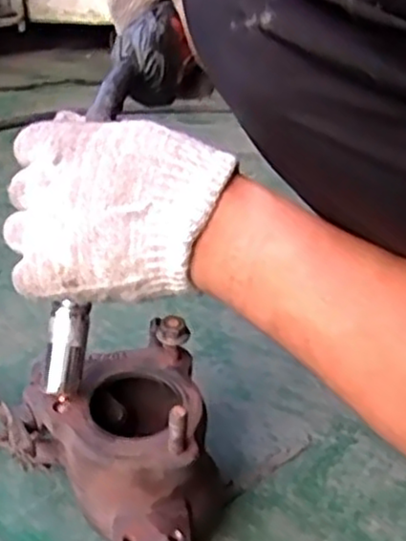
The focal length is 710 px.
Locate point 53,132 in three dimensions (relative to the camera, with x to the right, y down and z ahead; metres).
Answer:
(-0.080, -0.074, 0.387)

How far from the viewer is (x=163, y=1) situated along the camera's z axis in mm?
473

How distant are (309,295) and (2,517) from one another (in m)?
0.264

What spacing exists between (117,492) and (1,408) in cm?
14.0

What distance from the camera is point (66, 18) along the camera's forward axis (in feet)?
6.193

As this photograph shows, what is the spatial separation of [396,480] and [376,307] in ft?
0.764

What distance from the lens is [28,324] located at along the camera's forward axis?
670 mm

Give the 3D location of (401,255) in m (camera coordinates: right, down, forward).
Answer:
(0.095, -0.007, 0.340)

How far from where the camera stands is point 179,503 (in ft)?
1.349

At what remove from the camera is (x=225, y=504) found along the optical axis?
0.465 m

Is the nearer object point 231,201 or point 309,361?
point 309,361

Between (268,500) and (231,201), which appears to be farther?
(268,500)

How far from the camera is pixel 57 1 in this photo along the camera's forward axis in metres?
1.851

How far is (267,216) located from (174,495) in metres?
0.176

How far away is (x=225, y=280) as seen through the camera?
36.1 cm

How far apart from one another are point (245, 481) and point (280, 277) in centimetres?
21.2

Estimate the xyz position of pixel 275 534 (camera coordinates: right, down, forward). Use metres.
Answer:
(0.047, 0.171, 0.446)

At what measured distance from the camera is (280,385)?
0.603 meters

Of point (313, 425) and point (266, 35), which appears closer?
point (266, 35)

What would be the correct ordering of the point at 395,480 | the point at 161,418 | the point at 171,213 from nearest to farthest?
the point at 171,213
the point at 161,418
the point at 395,480

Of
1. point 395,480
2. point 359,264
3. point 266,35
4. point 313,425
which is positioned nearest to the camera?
point 266,35

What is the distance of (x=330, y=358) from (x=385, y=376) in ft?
0.093

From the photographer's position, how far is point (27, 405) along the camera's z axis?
16.56 inches
